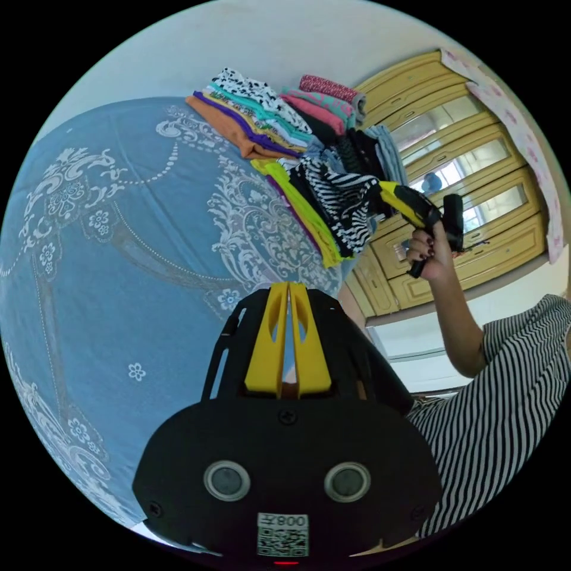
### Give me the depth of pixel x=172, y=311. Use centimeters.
approx. 35.4 centimeters

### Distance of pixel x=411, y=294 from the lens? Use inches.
approx. 80.7 inches

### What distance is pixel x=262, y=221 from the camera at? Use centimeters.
approx. 62.7 centimeters

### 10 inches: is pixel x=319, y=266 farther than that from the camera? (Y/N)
Y

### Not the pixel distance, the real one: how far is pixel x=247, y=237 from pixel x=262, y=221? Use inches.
approx. 4.6 inches

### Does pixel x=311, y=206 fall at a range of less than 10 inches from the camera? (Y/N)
N

